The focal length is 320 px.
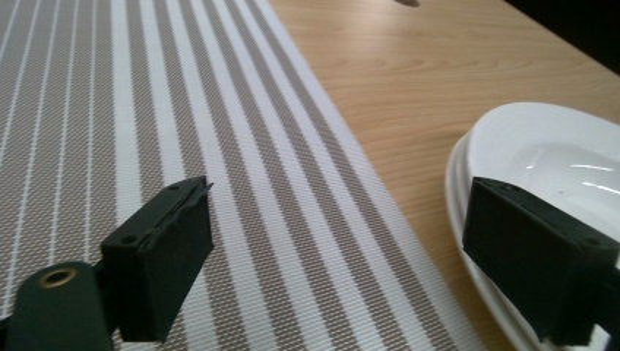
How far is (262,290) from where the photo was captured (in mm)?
145

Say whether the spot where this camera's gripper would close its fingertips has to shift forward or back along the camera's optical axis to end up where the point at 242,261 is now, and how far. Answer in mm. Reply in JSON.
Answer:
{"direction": "forward", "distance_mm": 38}

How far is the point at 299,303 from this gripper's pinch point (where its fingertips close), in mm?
61

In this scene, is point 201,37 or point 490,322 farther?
point 201,37

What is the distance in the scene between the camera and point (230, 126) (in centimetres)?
20.8

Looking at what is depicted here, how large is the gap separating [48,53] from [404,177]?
0.837 feet

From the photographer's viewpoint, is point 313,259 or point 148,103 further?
point 148,103

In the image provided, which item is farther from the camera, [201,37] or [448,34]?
[448,34]

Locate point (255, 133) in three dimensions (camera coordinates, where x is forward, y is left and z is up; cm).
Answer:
(20.9, 3.6, 2.8)

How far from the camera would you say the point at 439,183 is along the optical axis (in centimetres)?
21.9

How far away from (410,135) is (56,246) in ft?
0.742

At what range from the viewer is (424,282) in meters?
0.165

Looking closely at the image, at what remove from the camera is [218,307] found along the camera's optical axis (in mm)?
136

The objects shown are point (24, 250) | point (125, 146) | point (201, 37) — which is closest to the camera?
point (24, 250)

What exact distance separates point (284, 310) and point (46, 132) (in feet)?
0.530

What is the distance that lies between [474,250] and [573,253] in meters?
0.032

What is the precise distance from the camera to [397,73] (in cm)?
30.5

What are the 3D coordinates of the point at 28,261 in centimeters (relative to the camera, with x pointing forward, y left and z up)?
(13.1, 11.7, -3.5)

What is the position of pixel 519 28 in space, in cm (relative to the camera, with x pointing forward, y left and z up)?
(48.6, -32.4, 22.8)

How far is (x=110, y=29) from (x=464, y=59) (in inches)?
14.00

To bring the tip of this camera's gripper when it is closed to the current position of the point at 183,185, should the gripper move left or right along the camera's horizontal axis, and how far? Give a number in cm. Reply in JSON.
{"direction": "left", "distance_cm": 4.5}

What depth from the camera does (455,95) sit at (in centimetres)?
30.5

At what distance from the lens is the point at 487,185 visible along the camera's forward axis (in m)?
0.090

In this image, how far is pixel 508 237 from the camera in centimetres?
8.1

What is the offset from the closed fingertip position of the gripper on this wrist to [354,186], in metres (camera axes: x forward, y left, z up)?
(0.085, -0.018, 0.001)

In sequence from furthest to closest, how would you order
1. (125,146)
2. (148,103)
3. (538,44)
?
(538,44), (148,103), (125,146)

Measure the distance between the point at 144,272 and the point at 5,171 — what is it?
0.488 feet
